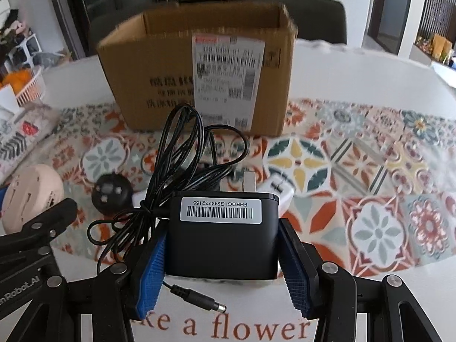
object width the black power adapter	2.0 inches
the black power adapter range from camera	3.9 inches
